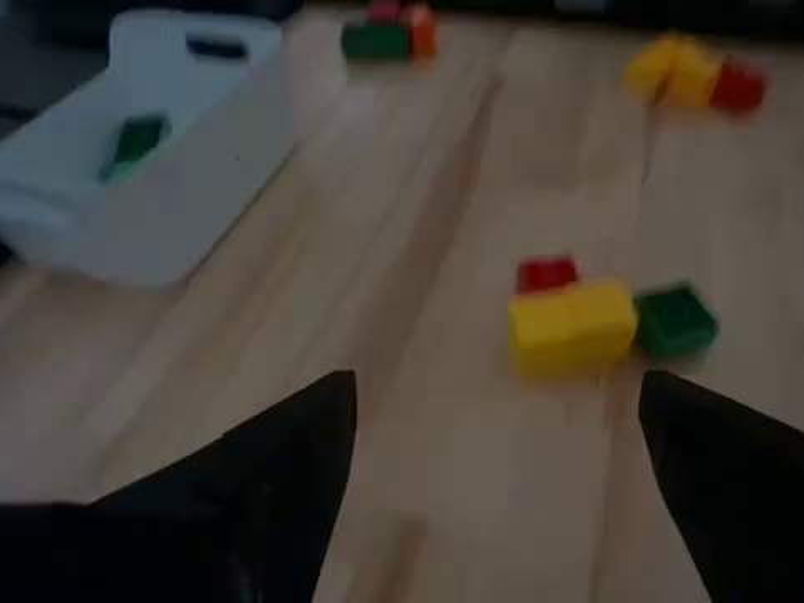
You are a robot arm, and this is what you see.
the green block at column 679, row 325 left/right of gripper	right
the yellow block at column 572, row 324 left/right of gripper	right
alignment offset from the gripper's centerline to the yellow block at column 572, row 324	45 mm to the right / 44 mm down
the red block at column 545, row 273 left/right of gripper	right
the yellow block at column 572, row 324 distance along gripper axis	150 mm
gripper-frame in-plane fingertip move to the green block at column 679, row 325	101 mm to the right / 47 mm down
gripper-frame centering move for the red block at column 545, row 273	38 mm to the right / 31 mm down
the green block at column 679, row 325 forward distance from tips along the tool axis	157 mm
